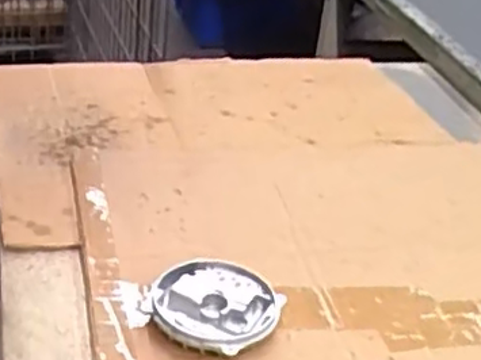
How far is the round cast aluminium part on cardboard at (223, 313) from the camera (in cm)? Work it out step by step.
Endpoints: (144, 304), (285, 304)
True size ~ 12.1 cm
Size in pixels = 285 - 144 = 141 px
Focal length ~ 820 px
Depth = focal length * true size / size in pixels = 820 * 12.1 / 141 = 70.4 cm
